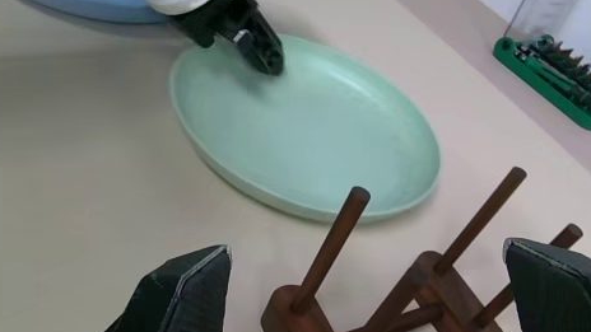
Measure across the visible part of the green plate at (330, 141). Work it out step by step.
Actual span ≈ 19.4 cm
Endpoints: (175, 64), (430, 191)
Apparent span = √((430 - 175)² + (191 - 64)²) = 285 px
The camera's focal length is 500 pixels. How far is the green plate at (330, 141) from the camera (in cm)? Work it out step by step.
Distance = focal length · actual span / apparent span = 500 · 19.4 / 285 = 34.0 cm
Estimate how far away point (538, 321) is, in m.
0.089
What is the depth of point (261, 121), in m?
0.346
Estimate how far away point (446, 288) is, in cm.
27.8
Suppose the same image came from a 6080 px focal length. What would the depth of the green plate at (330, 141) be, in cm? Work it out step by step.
Distance = focal length · actual span / apparent span = 6080 · 19.4 / 285 = 413.9 cm
